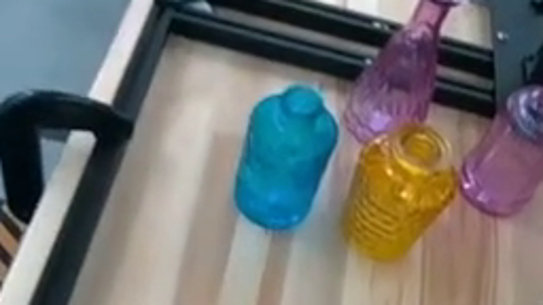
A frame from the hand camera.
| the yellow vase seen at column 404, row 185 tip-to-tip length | 10 centimeters |
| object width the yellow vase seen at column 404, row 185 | 7 centimeters |
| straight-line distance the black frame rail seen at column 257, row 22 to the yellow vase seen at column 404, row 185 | 27 centimeters |
